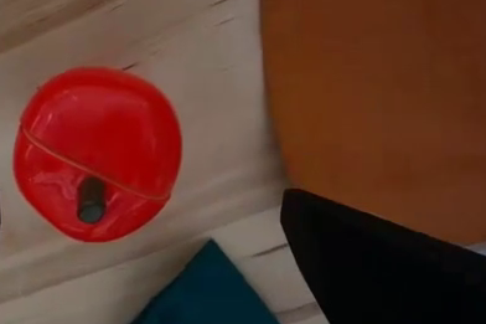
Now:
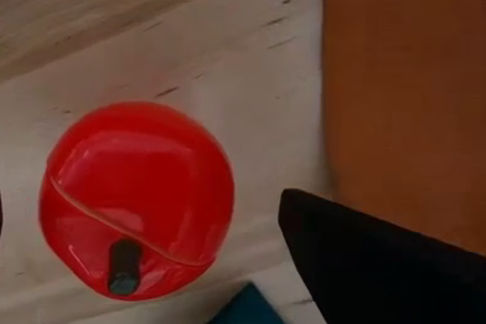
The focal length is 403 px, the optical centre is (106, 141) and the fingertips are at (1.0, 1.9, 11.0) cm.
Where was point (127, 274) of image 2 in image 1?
[93, 203]
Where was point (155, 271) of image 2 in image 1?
[119, 204]
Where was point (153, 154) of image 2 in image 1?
[113, 105]
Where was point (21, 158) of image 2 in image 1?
[1, 130]
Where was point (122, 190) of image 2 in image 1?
[86, 136]
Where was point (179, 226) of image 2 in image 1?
[137, 166]
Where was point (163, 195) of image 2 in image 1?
[122, 140]
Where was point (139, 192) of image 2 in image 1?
[101, 138]
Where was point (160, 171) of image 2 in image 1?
[119, 120]
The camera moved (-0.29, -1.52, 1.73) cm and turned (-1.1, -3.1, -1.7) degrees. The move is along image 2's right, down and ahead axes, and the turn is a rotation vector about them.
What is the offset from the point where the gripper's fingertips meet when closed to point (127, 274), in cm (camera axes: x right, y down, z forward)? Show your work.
In image 1: (93, 203)
Lens distortion: small
Without the rotation = (93, 203) rotated by (1.1, 3.1, 1.7) degrees = (113, 195)
Parallax in y = 195 − 274 = -79 px
Pixels from centre = 195 − 141 = 54 px
Depth = (focal length × move down − pixels from centre × move ahead) / parallax = (403 × (-1.52) − 54 × 1.73) / (-79) = (-612.56 − 93.42) / (-79) = -705.98 / (-79) = 8.9 cm
Right of the camera = (x − centre x) × depth / focal length = (127 − 106) × 8.9 / 403 = 0.5 cm
Down from the camera = (y − centre y) × depth / focal length = (274 − 141) × 8.9 / 403 = 2.9 cm
Offset = (right, down, depth) − fingertips = (0.5, 2.9, 8.9) − (1.0, 1.9, 11.0) = (-0.5, 1.0, -2.1) cm
Would the fingertips close on that exact spot? yes
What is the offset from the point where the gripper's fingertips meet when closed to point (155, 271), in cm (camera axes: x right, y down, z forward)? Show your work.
In image 1: (119, 204)
Lens distortion: small
Without the rotation = (119, 204) rotated by (1.1, 3.1, 1.7) degrees = (139, 197)
Parallax in y = 197 − 271 = -74 px
Pixels from centre = 197 − 141 = 56 px
Depth = (focal length × move down − pixels from centre × move ahead) / parallax = (403 × (-1.52) − 56 × 1.73) / (-74) = (-612.56 − 96.88) / (-74) = -709.44 / (-74) = 9.6 cm
Right of the camera = (x − centre x) × depth / focal length = (155 − 106) × 9.6 / 403 = 1.2 cm
Down from the camera = (y − centre y) × depth / focal length = (271 − 141) × 9.6 / 403 = 3.1 cm
Offset = (right, down, depth) − fingertips = (1.2, 3.1, 9.6) − (1.0, 1.9, 11.0) = (0.2, 1.2, -1.4) cm
Would the fingertips close on that exact spot? yes
